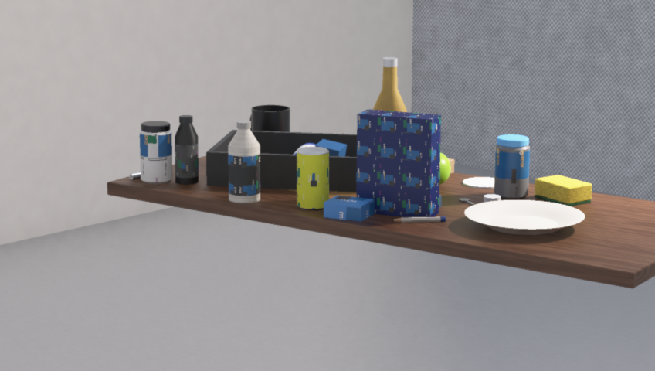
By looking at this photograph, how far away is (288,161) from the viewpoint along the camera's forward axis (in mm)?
3414

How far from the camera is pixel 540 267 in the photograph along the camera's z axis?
9.553ft

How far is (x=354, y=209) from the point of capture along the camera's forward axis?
315.7 cm

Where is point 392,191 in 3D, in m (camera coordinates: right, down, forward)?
(0.132, 0.012, 3.192)

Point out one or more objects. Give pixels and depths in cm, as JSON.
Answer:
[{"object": "can", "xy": [312, 178], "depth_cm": 322.5}, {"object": "jar", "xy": [511, 167], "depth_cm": 332.5}]

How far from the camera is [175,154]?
11.380 ft

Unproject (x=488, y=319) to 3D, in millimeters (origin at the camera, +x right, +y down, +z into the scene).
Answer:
(528, 440, 5194)

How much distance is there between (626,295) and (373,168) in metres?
2.486

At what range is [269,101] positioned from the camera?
6.996 meters

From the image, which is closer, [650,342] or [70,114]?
[650,342]

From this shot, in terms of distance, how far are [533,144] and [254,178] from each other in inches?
159.96

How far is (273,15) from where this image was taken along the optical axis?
6925 millimetres

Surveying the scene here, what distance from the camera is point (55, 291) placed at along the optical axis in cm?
548.6

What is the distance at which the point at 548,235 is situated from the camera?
3.060m

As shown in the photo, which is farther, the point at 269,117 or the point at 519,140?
the point at 269,117

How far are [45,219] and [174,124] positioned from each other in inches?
28.70

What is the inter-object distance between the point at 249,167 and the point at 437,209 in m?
0.402

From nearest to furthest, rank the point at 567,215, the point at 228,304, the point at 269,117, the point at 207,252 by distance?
the point at 567,215 → the point at 269,117 → the point at 228,304 → the point at 207,252
